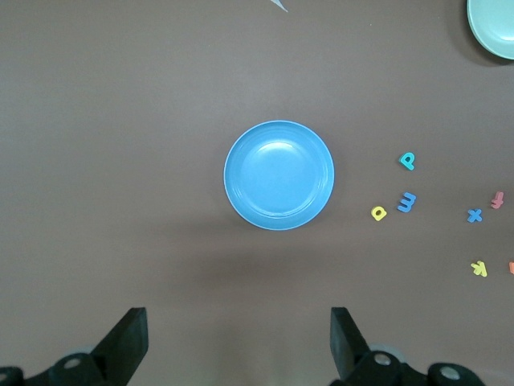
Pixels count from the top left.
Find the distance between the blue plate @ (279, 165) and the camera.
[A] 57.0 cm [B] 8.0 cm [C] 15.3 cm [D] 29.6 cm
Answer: A
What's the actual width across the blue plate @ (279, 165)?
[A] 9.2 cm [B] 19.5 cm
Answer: B
